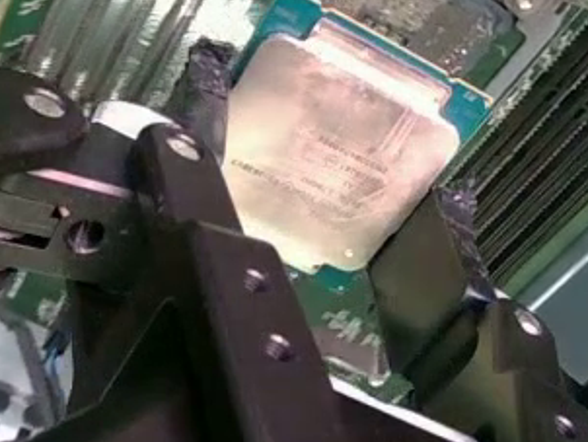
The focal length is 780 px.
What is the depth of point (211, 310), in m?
0.08
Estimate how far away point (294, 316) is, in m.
0.08
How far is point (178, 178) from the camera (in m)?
0.10
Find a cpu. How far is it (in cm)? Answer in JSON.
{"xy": [355, 131], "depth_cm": 14.1}
